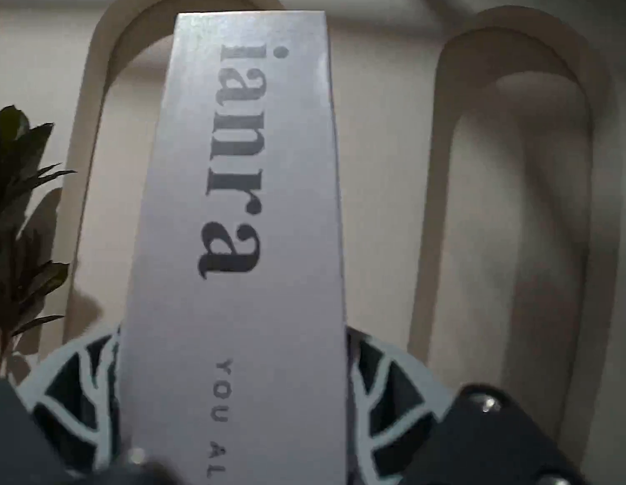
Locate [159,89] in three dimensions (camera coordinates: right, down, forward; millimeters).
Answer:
(-613, -626, 1540)

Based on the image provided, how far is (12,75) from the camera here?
128.4 centimetres

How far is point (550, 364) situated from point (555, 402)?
0.169 meters

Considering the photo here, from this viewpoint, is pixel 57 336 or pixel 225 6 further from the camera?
pixel 225 6

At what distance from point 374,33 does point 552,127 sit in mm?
862

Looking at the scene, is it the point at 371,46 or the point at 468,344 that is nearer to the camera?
the point at 371,46

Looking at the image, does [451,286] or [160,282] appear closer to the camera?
[160,282]

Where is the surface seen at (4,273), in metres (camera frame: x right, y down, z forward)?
(-1.047, 0.124, 1.206)

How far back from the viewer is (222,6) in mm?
1556

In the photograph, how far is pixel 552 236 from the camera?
168.9cm

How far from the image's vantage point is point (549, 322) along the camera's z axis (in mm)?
1684

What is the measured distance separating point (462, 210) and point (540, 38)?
0.828 meters

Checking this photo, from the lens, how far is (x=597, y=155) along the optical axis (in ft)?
5.459

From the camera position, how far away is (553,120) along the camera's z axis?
5.568ft

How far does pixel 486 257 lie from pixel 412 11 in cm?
97.4

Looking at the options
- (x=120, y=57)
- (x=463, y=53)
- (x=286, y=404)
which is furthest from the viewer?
(x=463, y=53)

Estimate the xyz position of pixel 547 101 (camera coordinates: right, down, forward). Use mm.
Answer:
(1000, -576, 1696)

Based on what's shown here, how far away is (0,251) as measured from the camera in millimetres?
1190

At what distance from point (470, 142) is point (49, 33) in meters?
1.722

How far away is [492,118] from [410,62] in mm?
464

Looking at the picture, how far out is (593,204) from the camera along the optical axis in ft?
5.505

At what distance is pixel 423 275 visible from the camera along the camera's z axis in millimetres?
1638

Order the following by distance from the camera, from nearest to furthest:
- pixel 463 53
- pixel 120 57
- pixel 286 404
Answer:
1. pixel 286 404
2. pixel 120 57
3. pixel 463 53
